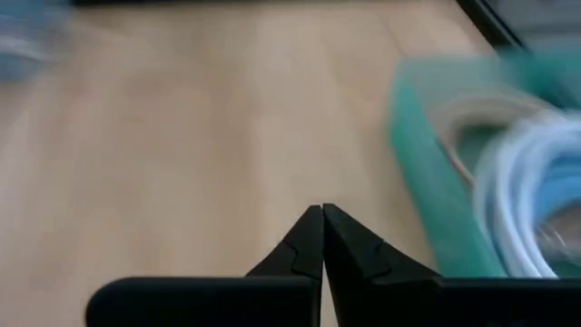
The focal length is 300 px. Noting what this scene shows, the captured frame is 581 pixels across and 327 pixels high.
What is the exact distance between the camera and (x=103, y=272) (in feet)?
0.658

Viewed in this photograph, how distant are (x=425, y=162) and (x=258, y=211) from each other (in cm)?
12.9

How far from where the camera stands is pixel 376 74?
1.034 ft

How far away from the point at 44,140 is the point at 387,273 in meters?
0.313

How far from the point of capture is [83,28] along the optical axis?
0.339 meters

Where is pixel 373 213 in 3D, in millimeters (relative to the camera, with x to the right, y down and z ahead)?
(65, 38, 231)

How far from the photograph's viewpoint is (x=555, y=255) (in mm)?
175

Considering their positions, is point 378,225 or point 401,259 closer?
point 401,259

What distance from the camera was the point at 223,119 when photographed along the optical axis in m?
0.275

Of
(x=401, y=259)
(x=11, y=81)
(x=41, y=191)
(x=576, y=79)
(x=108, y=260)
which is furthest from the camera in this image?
(x=11, y=81)

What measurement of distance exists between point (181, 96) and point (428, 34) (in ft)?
0.989

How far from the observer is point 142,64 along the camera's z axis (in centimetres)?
31.1

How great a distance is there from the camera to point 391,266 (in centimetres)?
6.0

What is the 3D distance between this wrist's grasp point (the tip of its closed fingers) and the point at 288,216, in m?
0.121

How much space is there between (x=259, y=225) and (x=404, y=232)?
0.111 meters

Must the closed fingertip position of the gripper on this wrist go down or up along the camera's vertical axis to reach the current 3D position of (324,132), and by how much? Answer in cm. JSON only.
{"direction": "up", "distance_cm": 4.9}

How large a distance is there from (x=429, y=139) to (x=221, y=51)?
0.242 metres

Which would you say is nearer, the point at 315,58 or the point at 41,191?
the point at 41,191

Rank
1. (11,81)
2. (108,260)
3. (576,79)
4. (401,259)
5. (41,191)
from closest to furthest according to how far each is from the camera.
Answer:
(401,259) < (108,260) < (41,191) < (576,79) < (11,81)

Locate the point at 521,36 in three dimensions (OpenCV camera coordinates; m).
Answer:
(0.258, -0.144, 0.325)

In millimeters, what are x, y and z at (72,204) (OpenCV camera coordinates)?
(-171, 31, 225)

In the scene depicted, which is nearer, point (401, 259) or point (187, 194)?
point (401, 259)

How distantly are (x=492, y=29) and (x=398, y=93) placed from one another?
0.677ft

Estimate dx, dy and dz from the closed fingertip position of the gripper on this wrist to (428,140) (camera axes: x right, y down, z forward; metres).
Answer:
(0.082, -0.035, 0.086)

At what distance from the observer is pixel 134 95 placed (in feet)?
0.942

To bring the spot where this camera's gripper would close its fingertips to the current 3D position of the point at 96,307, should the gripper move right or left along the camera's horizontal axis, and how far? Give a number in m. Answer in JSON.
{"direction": "left", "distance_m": 0.034}

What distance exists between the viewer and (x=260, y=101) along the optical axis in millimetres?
289
